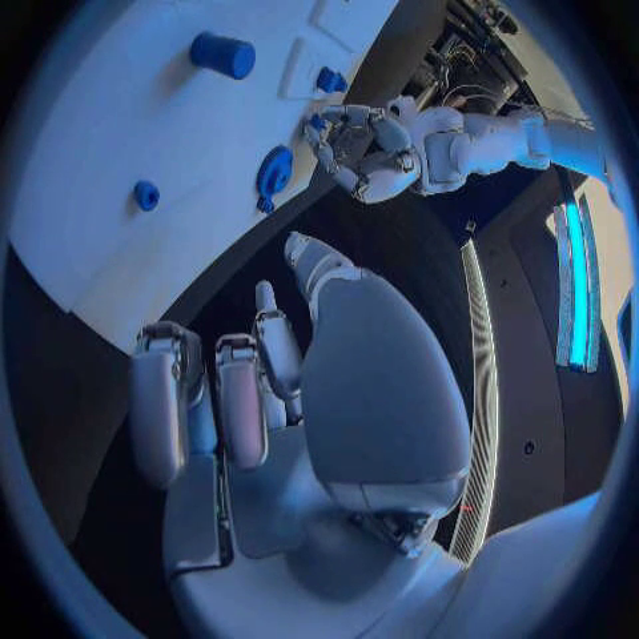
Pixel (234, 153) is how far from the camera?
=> 13.4cm
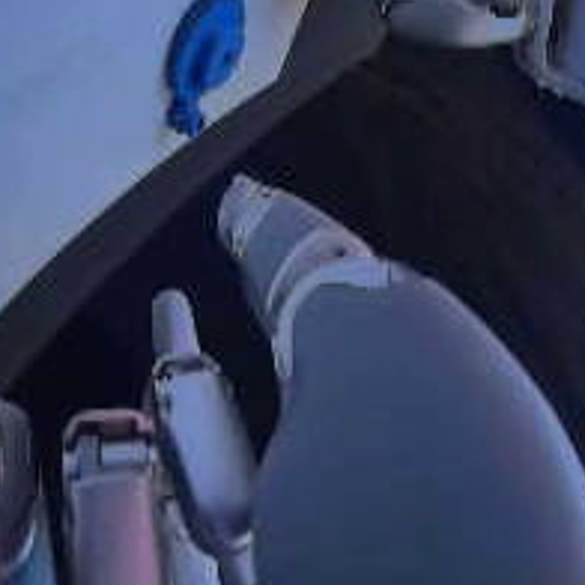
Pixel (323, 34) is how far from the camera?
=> 43.7cm
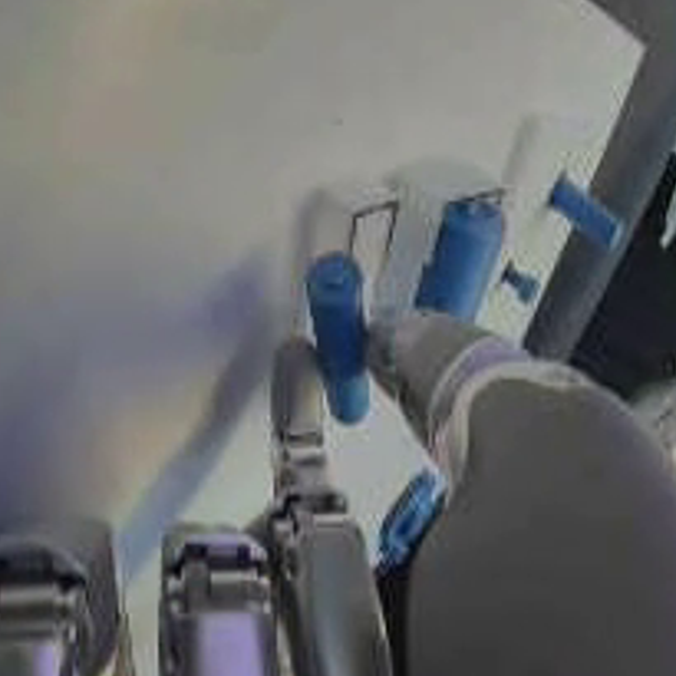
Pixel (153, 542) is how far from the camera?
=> 13.7cm
